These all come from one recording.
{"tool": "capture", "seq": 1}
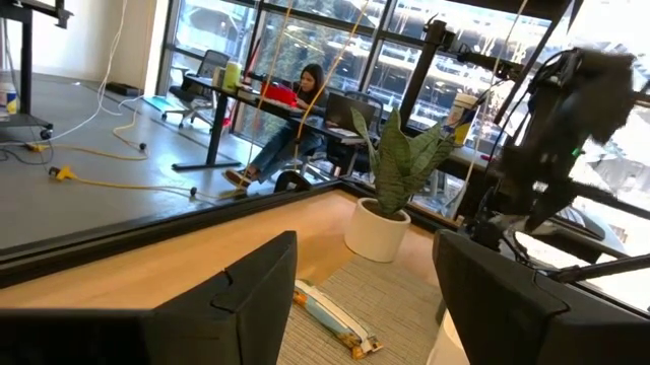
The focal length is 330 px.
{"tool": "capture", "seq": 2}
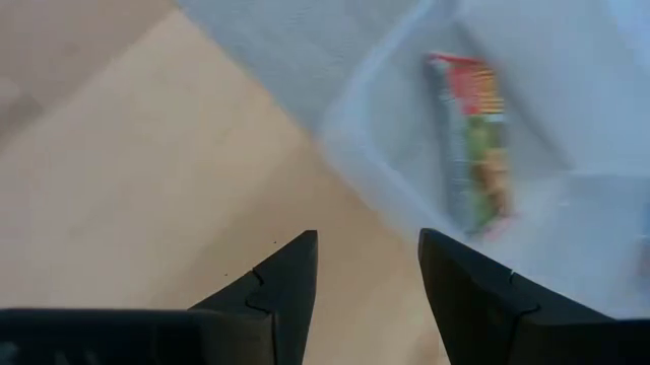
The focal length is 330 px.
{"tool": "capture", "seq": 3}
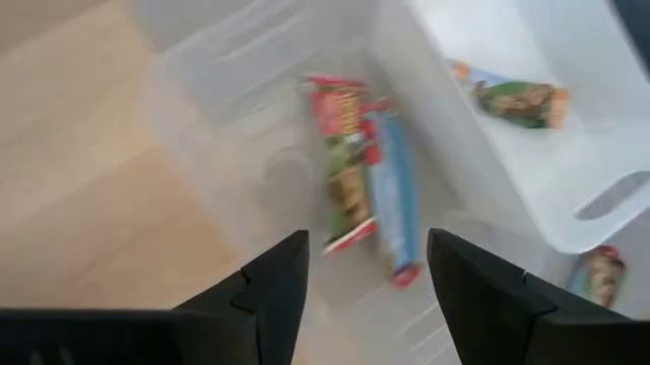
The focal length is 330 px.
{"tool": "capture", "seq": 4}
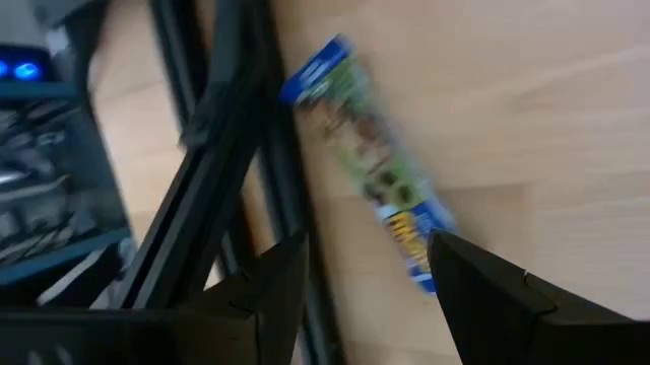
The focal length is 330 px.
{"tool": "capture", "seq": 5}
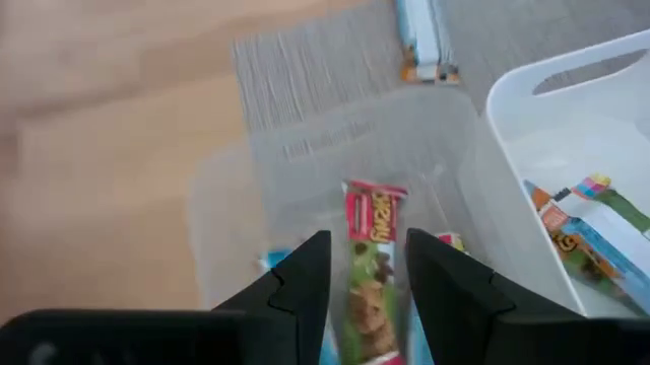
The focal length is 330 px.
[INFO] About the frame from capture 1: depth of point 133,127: 3.65 metres.
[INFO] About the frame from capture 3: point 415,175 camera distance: 0.26 metres.
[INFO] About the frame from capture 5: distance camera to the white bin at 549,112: 0.24 metres.
